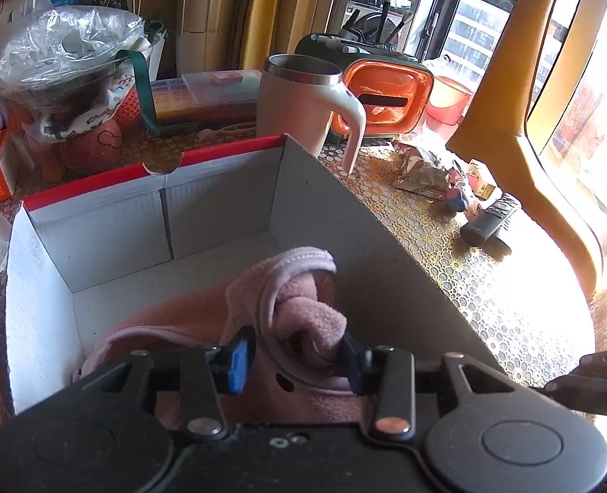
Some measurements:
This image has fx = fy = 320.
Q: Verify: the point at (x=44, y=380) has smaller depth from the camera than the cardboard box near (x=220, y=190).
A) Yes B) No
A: A
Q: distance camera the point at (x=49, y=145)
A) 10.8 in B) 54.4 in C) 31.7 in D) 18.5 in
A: A
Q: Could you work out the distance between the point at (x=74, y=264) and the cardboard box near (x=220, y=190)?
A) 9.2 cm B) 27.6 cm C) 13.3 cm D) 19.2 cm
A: C
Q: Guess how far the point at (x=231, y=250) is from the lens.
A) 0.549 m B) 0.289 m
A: B
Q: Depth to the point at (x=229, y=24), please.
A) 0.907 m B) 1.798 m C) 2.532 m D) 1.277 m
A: D
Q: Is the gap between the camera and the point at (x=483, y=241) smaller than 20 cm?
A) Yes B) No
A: B
